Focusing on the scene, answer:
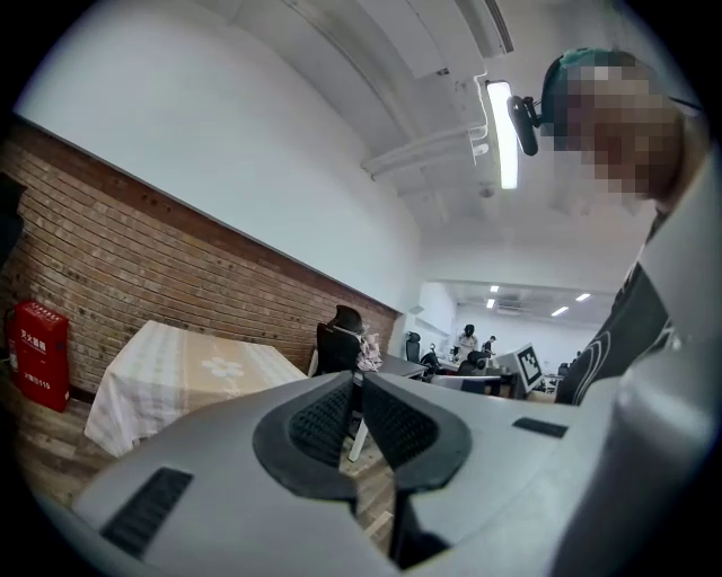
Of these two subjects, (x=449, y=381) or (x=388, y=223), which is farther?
(x=388, y=223)

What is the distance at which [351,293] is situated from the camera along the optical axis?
6.650 feet

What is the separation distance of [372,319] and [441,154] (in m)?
2.218

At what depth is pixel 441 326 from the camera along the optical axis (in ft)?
15.176

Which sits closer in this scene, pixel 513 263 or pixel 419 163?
pixel 419 163

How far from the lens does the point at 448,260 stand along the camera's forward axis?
2.781m

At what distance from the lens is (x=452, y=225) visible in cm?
288.5

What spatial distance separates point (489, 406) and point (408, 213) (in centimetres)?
316.3

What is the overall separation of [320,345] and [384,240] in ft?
5.072

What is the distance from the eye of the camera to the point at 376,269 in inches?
83.87

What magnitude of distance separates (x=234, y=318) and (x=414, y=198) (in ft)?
9.535

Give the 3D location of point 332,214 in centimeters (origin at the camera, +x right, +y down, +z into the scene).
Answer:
(-25.9, -69.3, 150.8)

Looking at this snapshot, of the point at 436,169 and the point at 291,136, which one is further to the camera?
the point at 436,169

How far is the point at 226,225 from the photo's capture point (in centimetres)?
89.2

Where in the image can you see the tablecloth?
(186,378)

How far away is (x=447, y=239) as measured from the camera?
2.895 meters

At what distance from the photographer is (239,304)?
3.570ft

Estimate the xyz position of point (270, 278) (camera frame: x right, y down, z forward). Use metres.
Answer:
(-0.713, -0.077, 1.261)
